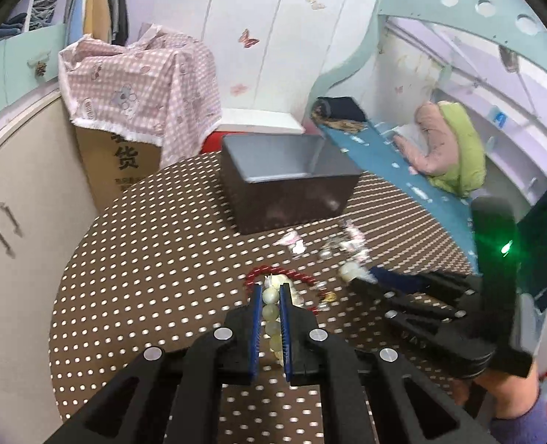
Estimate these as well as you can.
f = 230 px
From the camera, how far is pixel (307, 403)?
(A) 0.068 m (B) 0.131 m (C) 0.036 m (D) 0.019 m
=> B
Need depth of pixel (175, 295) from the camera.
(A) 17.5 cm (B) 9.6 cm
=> A
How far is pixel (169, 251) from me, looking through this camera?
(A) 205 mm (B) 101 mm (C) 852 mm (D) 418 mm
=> A
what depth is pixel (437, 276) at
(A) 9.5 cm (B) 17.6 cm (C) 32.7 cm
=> B
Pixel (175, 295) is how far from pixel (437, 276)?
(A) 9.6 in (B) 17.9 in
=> A
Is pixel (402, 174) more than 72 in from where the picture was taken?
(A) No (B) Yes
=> A
